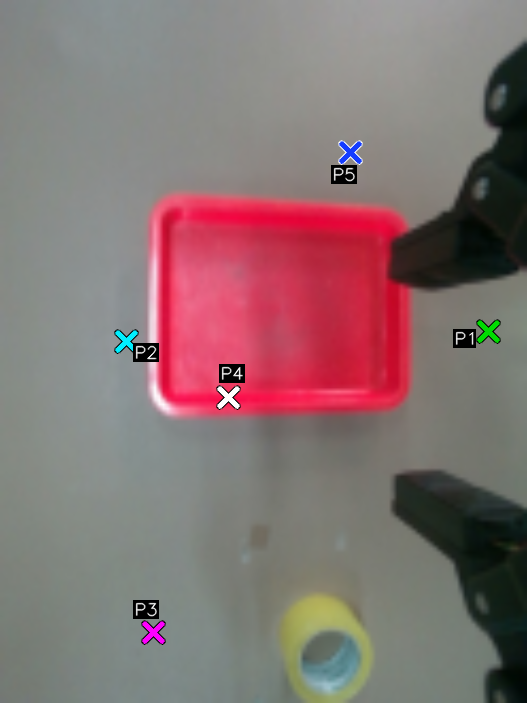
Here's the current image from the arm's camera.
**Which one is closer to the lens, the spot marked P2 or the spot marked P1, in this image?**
the spot marked P2

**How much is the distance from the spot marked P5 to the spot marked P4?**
about 0.368 metres

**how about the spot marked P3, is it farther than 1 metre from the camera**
no

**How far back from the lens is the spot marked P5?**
about 0.575 metres

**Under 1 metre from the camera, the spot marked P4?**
yes

